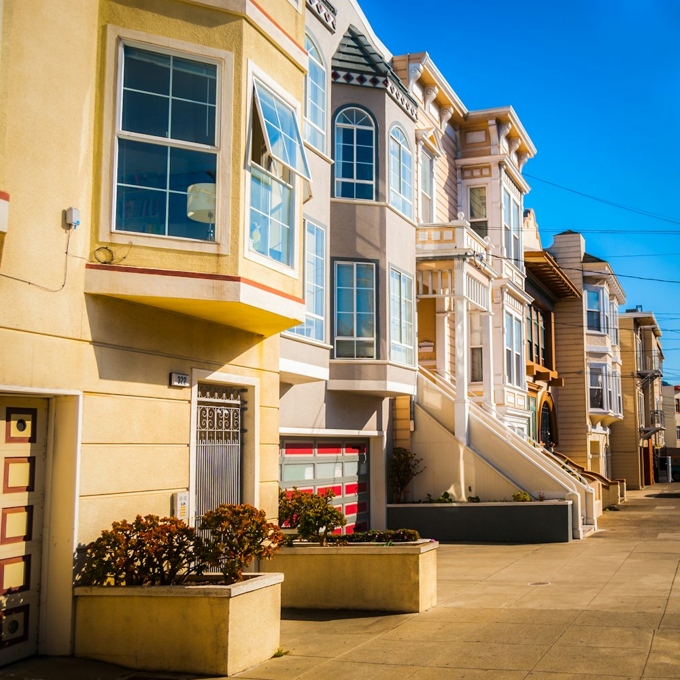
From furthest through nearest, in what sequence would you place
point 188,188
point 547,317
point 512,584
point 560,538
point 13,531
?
point 547,317
point 560,538
point 512,584
point 188,188
point 13,531

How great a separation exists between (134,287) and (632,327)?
48.0 metres

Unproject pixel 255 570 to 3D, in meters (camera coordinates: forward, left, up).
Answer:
(11.11, 1.06, -2.88)

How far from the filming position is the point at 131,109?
8.77 meters

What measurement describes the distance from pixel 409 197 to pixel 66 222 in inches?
474

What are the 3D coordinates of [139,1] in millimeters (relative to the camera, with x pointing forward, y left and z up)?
(8805, 1982, 3356)

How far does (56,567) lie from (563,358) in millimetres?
32562

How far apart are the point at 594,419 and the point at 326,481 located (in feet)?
85.3

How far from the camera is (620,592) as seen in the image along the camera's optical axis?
1195 cm

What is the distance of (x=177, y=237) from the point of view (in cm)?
882

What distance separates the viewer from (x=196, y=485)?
32.3 feet

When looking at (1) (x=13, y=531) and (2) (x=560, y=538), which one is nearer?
(1) (x=13, y=531)

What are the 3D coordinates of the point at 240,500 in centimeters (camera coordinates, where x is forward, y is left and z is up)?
(1074, 120, -194)

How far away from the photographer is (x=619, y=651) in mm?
8461

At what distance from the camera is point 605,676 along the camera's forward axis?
7.56m

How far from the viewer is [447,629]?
32.1 ft

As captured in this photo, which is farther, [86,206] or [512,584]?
[512,584]

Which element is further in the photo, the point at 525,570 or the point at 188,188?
the point at 525,570

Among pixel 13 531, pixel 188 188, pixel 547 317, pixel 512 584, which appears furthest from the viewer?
pixel 547 317

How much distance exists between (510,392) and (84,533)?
63.9ft

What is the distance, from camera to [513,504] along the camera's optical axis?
19.5 m

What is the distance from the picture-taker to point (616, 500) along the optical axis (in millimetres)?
30609

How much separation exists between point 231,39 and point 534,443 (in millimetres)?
17450
